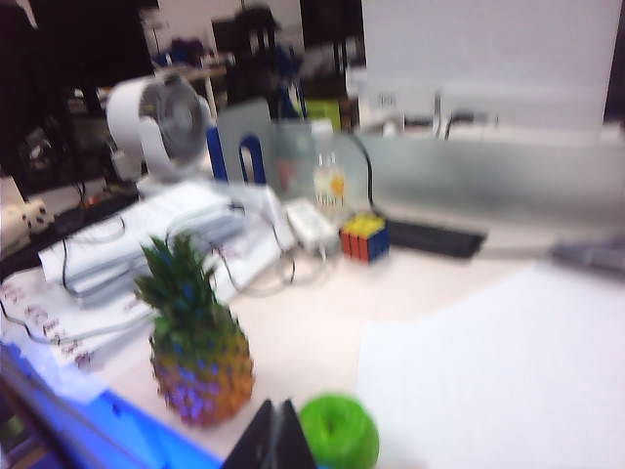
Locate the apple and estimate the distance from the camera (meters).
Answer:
(339,432), 0.375 meters

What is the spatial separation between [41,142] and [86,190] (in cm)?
18.1

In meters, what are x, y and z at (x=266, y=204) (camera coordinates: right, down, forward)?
(-0.100, -0.055, 0.853)

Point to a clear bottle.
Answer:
(330, 183)

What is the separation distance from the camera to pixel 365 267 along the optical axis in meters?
0.732

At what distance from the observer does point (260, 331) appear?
616mm

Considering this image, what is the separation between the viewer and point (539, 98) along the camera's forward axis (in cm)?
79.9

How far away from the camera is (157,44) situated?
12.905 ft

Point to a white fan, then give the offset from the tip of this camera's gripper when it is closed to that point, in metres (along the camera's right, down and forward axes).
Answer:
[160,123], offset (-0.344, -0.282, 0.902)

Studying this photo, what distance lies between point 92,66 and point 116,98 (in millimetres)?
357

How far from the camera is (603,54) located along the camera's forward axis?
71.2 cm

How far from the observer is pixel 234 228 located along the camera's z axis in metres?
0.816

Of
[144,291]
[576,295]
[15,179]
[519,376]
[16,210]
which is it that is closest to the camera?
[144,291]

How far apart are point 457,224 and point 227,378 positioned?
0.539m

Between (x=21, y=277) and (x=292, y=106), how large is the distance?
27.68 inches

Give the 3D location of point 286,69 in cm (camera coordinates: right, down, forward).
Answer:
(-7.8, -40.5, 110.6)

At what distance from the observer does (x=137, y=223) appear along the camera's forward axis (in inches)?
32.21

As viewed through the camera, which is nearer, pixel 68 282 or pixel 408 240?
pixel 68 282

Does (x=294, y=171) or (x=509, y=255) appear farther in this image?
(x=294, y=171)

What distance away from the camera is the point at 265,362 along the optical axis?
560 millimetres

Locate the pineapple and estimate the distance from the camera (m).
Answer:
(199, 367), 0.440 m
